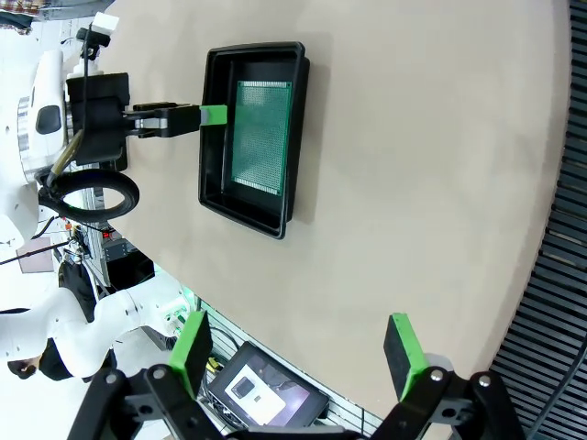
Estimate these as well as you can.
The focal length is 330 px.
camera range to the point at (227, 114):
36 cm
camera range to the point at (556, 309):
17 cm
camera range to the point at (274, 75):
32 cm
